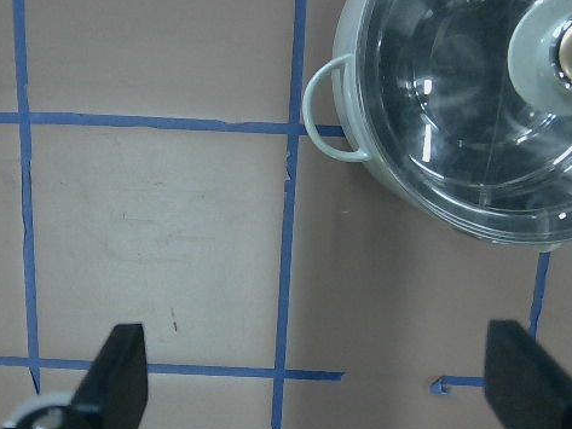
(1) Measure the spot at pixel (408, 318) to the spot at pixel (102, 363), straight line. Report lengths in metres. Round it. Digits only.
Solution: 0.45
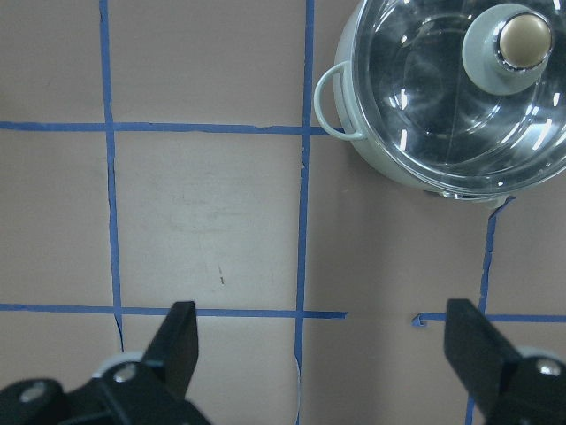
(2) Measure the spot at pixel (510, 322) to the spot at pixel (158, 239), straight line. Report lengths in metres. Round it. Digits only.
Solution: 0.47
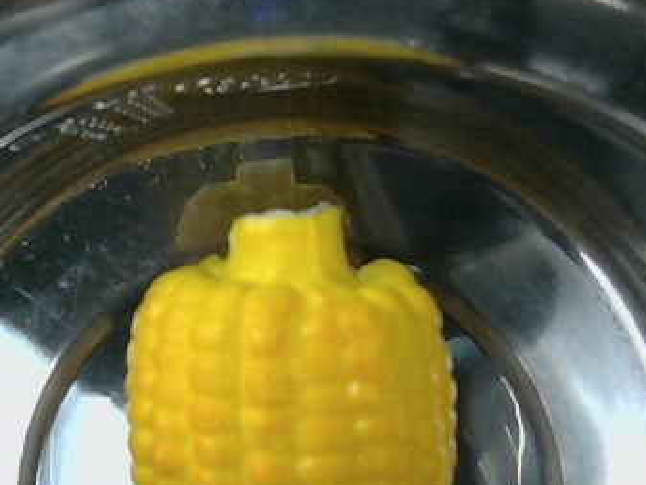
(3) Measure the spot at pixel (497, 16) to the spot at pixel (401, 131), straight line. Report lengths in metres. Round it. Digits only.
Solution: 0.06
